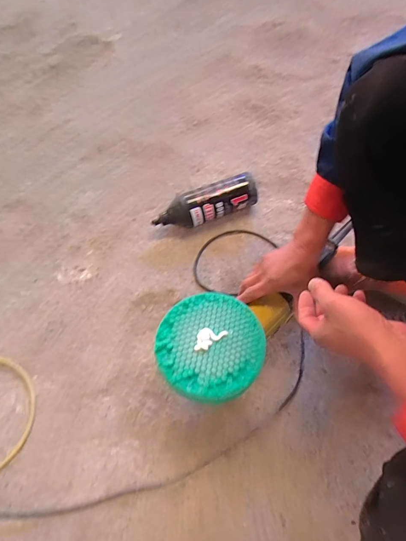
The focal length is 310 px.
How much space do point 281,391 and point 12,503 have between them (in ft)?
1.695

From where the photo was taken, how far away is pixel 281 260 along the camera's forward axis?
0.530 meters

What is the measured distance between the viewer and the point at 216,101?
3.302 feet

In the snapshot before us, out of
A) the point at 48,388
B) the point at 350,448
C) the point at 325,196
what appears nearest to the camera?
the point at 325,196

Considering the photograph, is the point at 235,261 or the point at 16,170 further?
the point at 16,170

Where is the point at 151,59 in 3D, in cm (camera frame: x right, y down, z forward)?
(-17.9, -74.3, 112.0)

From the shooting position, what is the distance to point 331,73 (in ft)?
3.357

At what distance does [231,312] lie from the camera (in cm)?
46.7

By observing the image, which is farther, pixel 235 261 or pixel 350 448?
pixel 235 261

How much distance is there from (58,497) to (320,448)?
1.548 feet

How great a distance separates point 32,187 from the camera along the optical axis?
0.868 m

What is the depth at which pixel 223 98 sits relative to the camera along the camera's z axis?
101.1 centimetres

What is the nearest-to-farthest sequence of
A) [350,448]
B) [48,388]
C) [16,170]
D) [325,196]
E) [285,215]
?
[325,196]
[350,448]
[48,388]
[285,215]
[16,170]

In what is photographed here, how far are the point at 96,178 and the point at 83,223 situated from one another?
141 mm

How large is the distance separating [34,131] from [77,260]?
476mm

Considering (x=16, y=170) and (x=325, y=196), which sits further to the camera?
(x=16, y=170)

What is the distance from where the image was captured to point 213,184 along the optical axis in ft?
2.420

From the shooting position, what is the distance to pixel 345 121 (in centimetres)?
33.4

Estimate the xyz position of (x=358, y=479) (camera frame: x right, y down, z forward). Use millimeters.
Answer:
(271, 364, 536)

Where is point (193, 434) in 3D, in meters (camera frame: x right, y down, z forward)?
(-0.016, 0.306, 0.585)

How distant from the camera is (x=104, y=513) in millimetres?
543

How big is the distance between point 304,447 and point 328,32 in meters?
1.357

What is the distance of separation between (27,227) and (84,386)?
0.434 metres
